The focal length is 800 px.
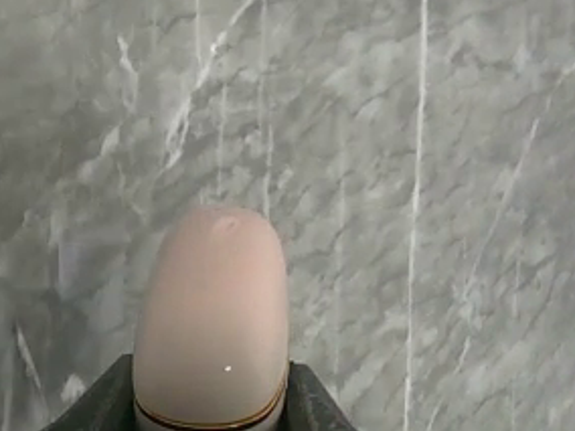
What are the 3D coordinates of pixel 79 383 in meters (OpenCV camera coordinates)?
(-0.054, 0.044, 0.203)

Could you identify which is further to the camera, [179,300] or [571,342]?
[571,342]

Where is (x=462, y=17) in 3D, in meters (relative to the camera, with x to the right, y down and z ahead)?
(0.069, -0.077, 0.322)

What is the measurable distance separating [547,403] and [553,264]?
0.213 feet

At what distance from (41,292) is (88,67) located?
0.059 meters

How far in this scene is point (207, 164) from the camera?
0.233 meters

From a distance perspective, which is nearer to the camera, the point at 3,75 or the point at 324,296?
the point at 3,75

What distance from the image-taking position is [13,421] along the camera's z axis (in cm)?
18.9

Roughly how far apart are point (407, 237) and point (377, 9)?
0.082 m

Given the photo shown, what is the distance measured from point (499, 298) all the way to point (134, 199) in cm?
18.5

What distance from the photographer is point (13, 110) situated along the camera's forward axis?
0.192 metres

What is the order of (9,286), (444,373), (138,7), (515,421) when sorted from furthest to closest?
(515,421) → (444,373) → (138,7) → (9,286)

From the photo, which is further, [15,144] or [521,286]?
[521,286]

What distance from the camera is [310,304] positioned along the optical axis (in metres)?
0.262

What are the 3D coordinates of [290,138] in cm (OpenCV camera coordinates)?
(0.1, -2.4, 25.6)

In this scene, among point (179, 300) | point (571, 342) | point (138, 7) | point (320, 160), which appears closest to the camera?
point (179, 300)

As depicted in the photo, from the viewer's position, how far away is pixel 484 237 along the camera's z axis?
332 mm

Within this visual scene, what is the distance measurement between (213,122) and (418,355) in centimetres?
12.6

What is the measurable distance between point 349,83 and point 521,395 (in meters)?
0.168

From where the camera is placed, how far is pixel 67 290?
201mm

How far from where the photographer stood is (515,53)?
34.9 centimetres

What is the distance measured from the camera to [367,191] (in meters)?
0.282

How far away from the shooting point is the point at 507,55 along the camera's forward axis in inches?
13.55
